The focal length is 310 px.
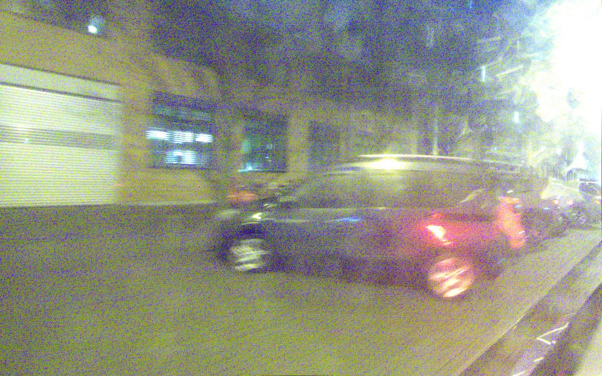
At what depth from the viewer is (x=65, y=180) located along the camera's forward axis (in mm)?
9205

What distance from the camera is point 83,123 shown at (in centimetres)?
943

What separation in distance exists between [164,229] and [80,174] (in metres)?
4.56

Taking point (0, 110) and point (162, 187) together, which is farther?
point (162, 187)

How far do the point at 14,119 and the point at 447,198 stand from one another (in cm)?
1075

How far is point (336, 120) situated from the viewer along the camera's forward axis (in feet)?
53.8

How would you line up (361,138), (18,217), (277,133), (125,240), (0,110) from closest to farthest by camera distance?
(125,240)
(18,217)
(0,110)
(277,133)
(361,138)

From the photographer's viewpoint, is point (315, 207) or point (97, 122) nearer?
point (315, 207)

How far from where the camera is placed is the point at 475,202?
13.0 ft

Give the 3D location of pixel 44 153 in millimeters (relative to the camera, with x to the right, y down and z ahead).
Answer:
(-7222, -861, 8886)

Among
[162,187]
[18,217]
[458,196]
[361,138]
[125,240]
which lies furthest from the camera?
[361,138]

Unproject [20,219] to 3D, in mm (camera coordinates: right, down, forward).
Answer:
(-6222, 764, 7010)

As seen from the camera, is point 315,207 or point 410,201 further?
point 315,207

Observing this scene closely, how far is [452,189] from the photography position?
4.06 metres

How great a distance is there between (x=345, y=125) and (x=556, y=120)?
4826 centimetres

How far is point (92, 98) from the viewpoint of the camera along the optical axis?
31.3 feet

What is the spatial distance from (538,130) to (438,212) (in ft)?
165

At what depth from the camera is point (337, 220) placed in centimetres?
434

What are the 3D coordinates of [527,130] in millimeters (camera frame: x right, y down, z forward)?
(29917, -6691, 40464)

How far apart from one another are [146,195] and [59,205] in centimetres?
234

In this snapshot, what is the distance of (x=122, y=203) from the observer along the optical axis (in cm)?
1002

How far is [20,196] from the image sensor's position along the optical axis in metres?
8.59

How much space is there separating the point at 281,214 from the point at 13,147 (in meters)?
8.56
